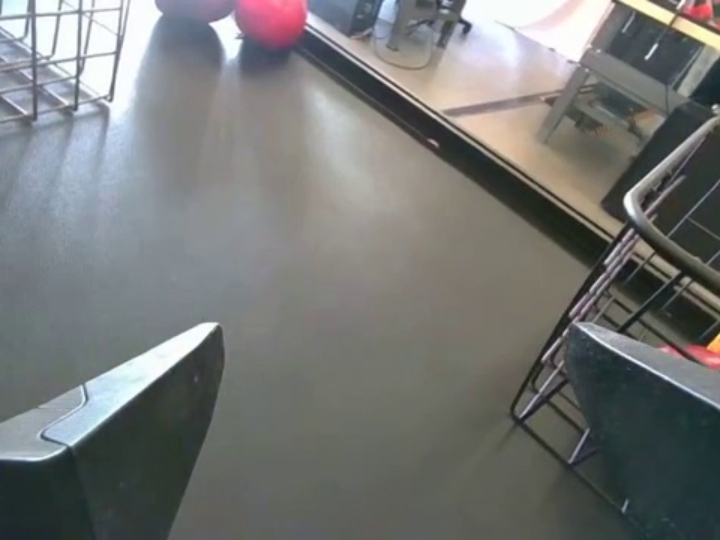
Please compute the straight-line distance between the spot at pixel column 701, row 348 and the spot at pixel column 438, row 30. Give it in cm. 380.6 centimetres
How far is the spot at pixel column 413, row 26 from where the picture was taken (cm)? 340.2 centimetres
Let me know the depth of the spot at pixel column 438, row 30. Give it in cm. 356.4 centimetres
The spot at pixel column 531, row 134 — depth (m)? 2.883 metres
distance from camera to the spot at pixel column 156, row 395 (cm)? 7.8 centimetres
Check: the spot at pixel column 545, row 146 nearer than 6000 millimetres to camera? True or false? true
